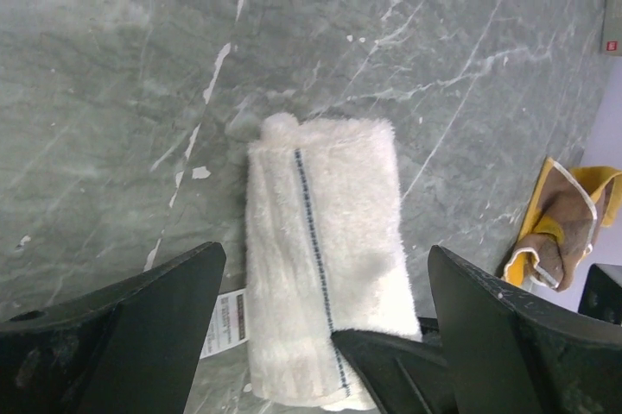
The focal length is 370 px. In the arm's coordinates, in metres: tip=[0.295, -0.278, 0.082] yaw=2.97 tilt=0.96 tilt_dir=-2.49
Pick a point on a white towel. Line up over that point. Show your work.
White towel: pixel (326, 267)
Spot straight below the gripper: (265, 230)
Gap right in the image ≈ 0.021 m
Gap up in the image ≈ -0.019 m
Image right, in the arm's axes = (cos(yaw), sin(yaw)) = (cos(2.97), sin(2.97)) = (-0.985, 0.171)
Image up, in the arm's axes = (-sin(yaw), cos(yaw)) = (-0.171, -0.985)
Move = gap right × image right + gap up × image up = 0.021 × (-0.985, 0.171) + (-0.019) × (-0.171, -0.985) = (-0.017, 0.022) m
New position = tip + move = (0.295, -0.278) + (-0.017, 0.022) = (0.278, -0.256) m
Distance to move = √((-0.017)² + 0.022²) = 0.028 m
Lined up before moving (within 0.02 m)? 0.028 ≥ 0.02, so no
